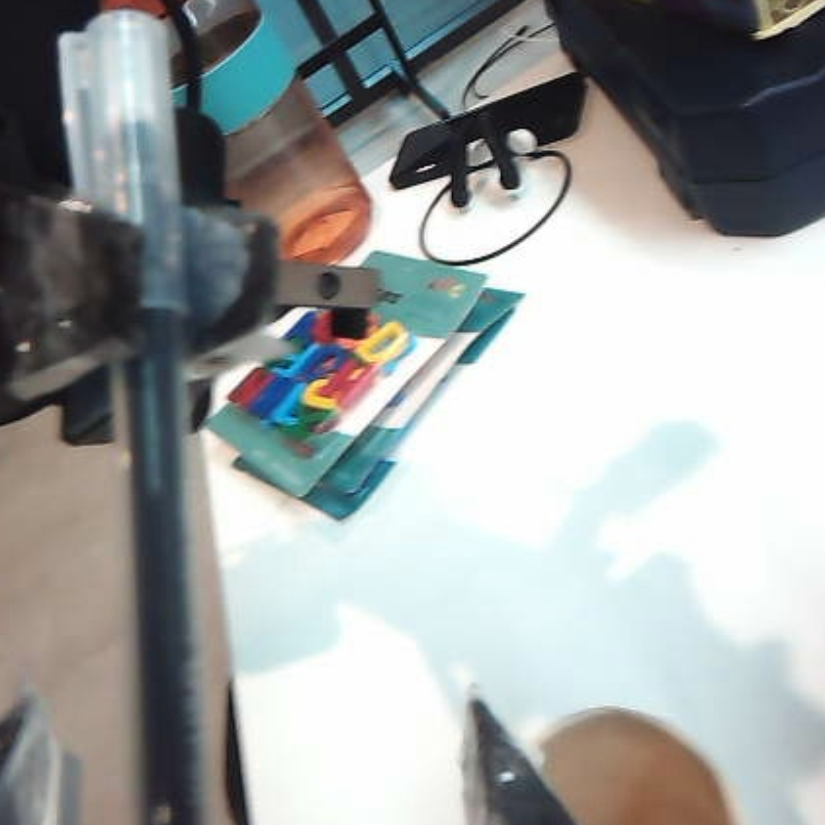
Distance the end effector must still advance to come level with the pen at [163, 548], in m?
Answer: 0.008
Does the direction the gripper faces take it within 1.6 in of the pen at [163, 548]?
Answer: yes
